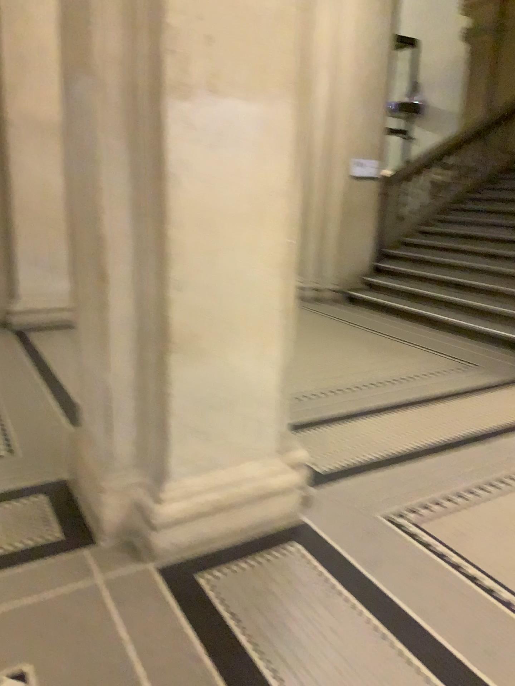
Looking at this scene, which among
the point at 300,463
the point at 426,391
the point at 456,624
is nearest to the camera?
the point at 456,624

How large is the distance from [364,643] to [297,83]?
2.07m

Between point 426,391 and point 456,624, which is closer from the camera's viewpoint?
point 456,624

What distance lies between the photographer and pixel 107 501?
2.38 m

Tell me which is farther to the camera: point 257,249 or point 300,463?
point 300,463

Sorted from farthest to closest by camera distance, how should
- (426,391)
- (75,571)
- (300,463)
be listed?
(426,391)
(300,463)
(75,571)

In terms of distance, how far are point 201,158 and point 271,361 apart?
0.87 m

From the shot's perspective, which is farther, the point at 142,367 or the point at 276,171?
the point at 142,367

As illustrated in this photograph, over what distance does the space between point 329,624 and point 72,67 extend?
2.15m

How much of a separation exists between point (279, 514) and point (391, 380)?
227cm

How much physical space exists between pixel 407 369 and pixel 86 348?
321cm

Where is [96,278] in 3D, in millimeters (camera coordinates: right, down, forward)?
(-603, -214, 2154)

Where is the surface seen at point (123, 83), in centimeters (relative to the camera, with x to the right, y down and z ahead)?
(-48, -90, 204)

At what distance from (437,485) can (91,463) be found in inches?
67.2

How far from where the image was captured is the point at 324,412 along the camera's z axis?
12.5 ft

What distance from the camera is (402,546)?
2.39 meters

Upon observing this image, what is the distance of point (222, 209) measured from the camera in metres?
2.13

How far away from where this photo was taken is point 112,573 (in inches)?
86.1

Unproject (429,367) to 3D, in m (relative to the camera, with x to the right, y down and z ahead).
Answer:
(1.47, 0.27, 4.87)

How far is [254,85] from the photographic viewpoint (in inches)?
81.7

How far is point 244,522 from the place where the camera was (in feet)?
7.85

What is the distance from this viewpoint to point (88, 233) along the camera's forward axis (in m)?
2.12

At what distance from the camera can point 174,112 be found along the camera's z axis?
77.0 inches
